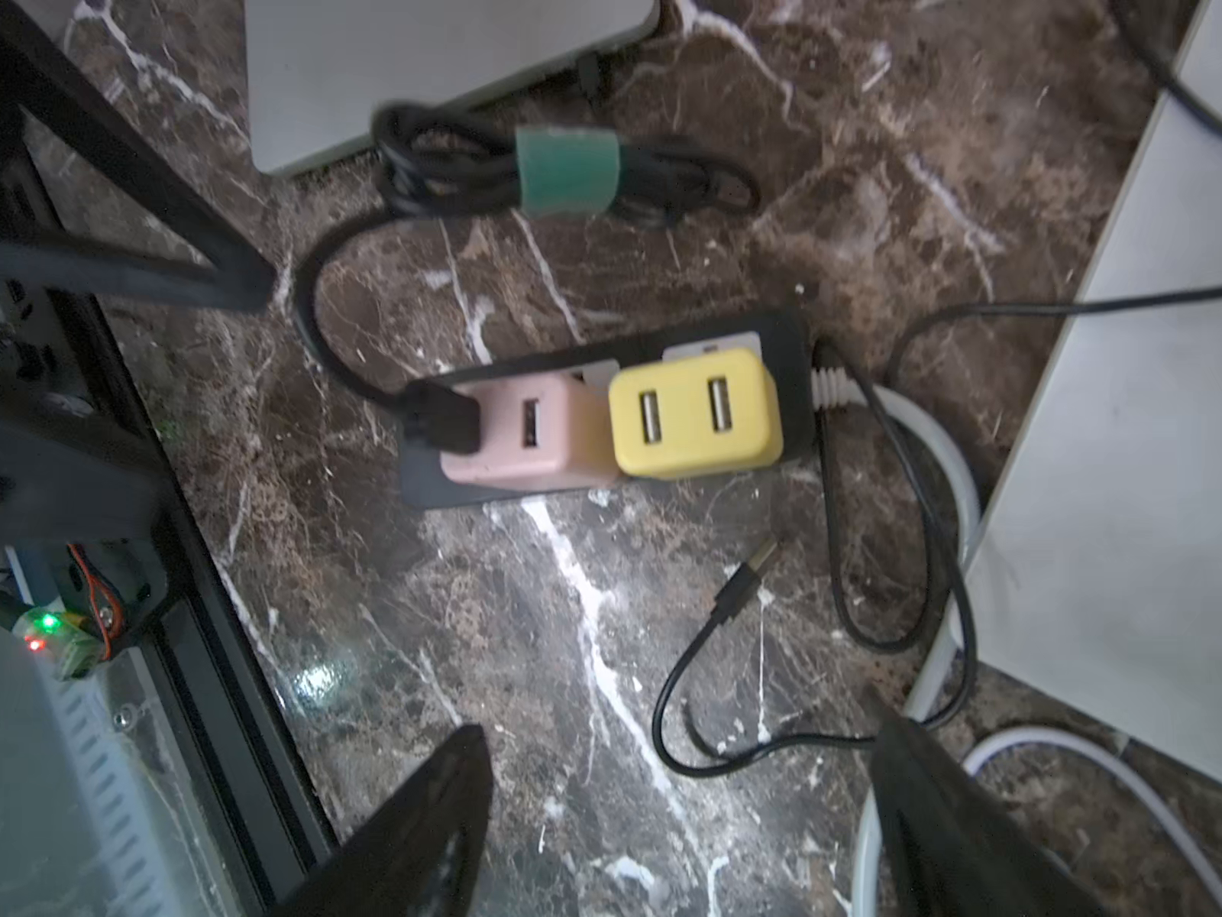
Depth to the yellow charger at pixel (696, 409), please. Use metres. 0.13 metres.
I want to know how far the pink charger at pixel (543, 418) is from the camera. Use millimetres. 134 millimetres.
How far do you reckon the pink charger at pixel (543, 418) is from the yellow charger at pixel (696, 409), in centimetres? 4 centimetres.
